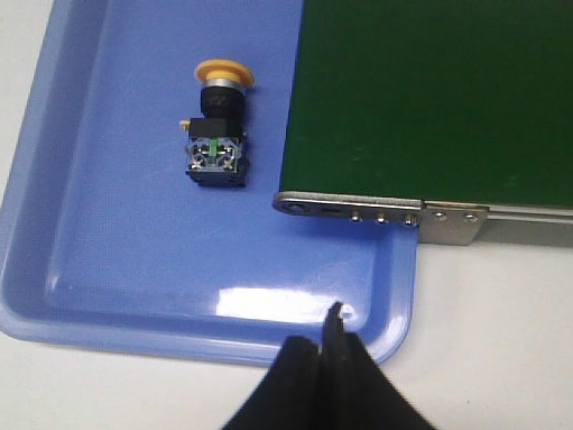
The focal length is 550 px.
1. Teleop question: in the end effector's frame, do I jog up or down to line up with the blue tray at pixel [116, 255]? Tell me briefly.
It's down.
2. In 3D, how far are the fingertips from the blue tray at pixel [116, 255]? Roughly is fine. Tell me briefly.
Estimated at 28 cm.
